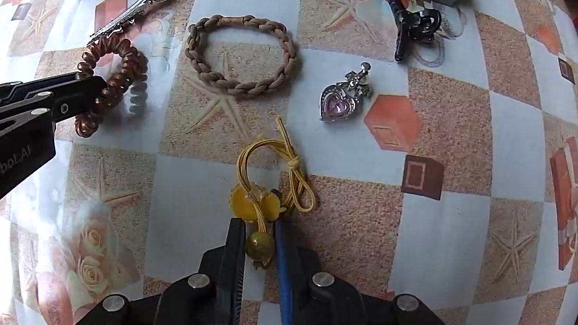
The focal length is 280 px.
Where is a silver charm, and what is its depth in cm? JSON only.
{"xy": [341, 98], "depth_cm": 12.9}
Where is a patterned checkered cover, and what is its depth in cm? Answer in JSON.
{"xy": [480, 125], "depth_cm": 12.5}
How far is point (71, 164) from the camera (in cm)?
14.3
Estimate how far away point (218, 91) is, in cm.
14.0
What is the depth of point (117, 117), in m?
0.144
